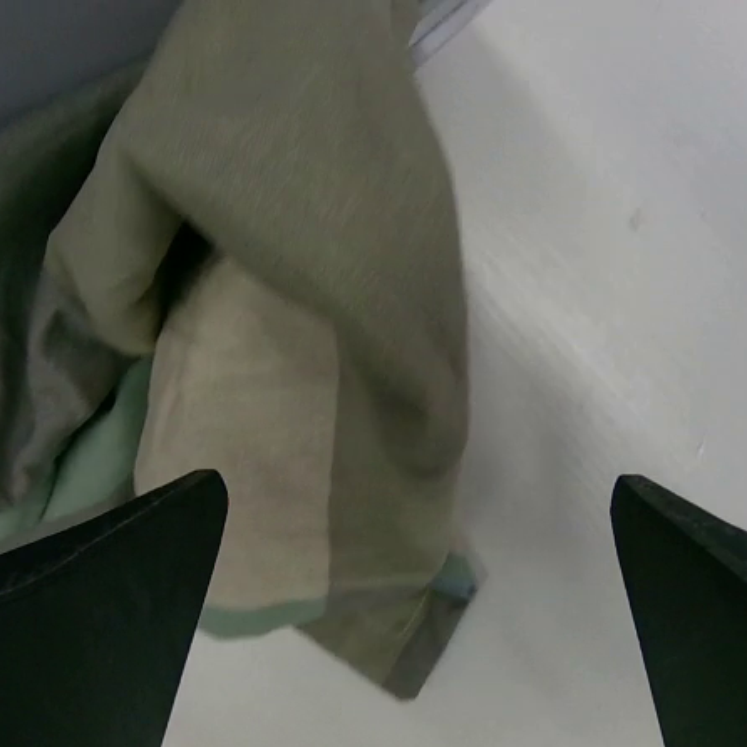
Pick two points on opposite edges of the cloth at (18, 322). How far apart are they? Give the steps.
Physical span ≈ 12.9 cm
Opposite edges: (13, 527), (25, 117)
Apparent span = √((25 − 13)² + (527 − 117)²) = 410 px
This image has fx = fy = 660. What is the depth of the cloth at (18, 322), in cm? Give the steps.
Depth = focal length × physical span / apparent span = 660 × 12.9 / 410 = 20.8 cm
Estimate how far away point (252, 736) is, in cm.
26.1
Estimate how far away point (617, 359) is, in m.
0.24
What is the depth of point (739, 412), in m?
0.24
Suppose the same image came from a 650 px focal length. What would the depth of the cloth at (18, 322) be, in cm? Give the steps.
Depth = focal length × physical span / apparent span = 650 × 12.9 / 410 = 20.5 cm
